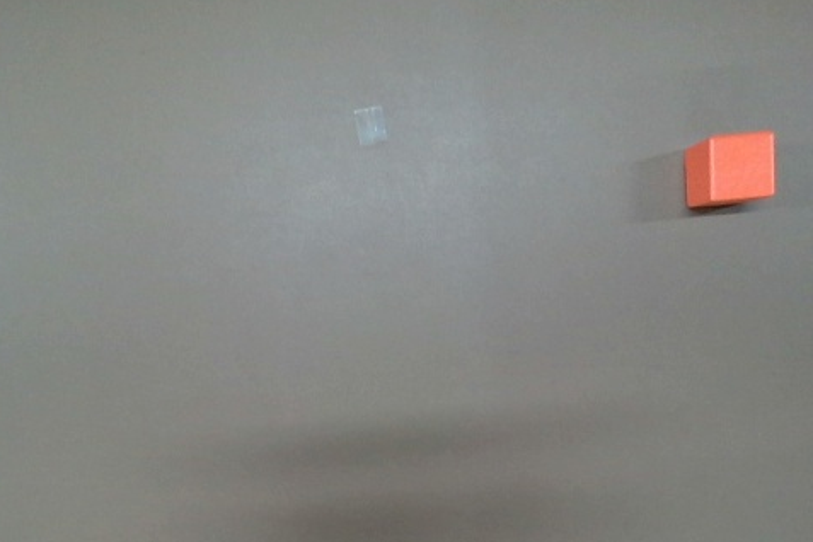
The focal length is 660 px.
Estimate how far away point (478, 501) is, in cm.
60.2
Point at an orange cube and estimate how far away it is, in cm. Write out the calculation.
Position in the image: (730, 167)
Edge pixels: (728, 136), (733, 204)
Size in the image = sqrt((733 - 728)^2 + (204 - 136)^2) = 68 px
Real size ≈ 5.2 cm
Distance = focal length * real size / size in the image = 660 * 5.2 / 68 = 50.5 cm
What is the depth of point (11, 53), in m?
0.56
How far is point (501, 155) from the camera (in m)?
0.56
